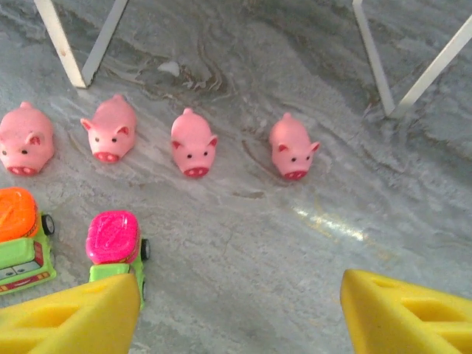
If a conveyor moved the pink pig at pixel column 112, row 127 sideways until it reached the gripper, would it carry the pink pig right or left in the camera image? Right.
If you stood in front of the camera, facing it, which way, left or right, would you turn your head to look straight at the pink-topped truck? Right.
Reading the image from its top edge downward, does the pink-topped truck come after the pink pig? Yes.
